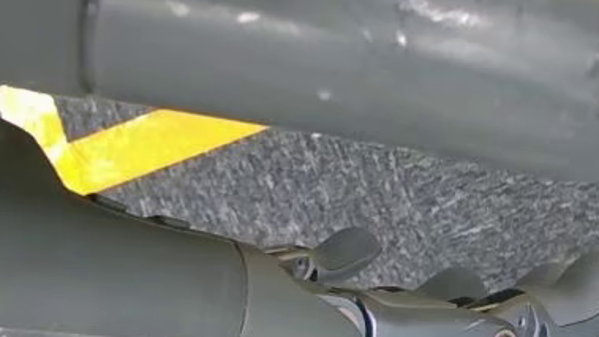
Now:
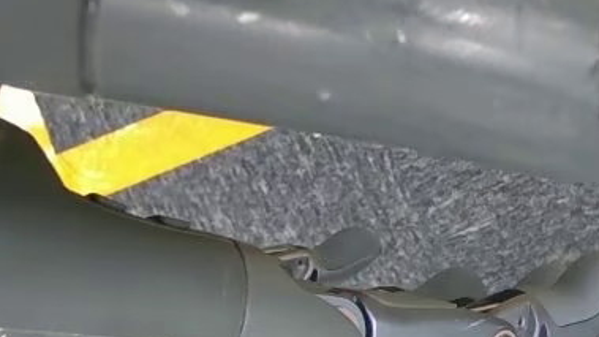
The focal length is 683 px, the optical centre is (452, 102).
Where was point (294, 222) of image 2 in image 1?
[298, 217]
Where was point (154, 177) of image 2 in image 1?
[163, 169]
